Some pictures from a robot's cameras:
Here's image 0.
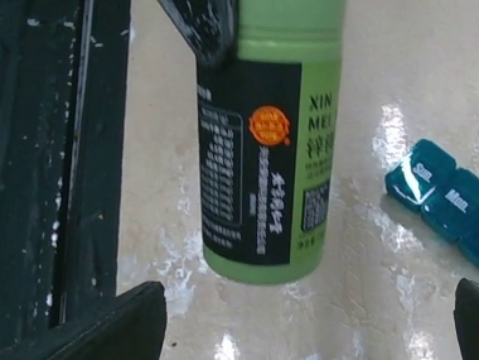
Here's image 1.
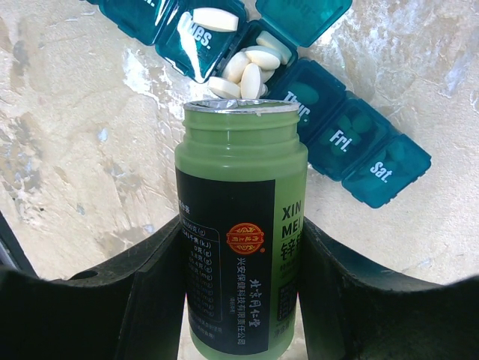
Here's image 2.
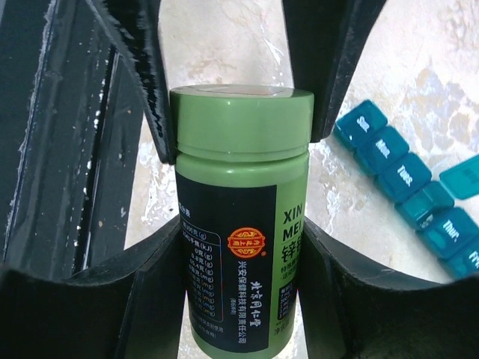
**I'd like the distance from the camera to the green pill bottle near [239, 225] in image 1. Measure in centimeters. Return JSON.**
{"answer_cm": 10}

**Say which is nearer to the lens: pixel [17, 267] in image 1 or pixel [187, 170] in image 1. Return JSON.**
{"answer": "pixel [187, 170] in image 1"}

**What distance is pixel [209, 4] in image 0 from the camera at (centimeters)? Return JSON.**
{"answer_cm": 15}

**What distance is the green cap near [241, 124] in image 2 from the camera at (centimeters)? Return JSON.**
{"answer_cm": 8}

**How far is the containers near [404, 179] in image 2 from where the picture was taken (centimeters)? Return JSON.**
{"answer_cm": 24}

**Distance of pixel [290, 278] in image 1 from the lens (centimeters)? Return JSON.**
{"answer_cm": 11}

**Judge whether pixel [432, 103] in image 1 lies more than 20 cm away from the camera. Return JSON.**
{"answer": false}

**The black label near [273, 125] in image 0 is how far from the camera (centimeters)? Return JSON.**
{"answer_cm": 16}

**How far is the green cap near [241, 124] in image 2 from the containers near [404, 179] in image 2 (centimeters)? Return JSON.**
{"answer_cm": 21}

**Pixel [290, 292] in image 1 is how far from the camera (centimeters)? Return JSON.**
{"answer_cm": 12}

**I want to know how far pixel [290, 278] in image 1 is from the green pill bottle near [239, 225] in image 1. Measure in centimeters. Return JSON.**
{"answer_cm": 3}

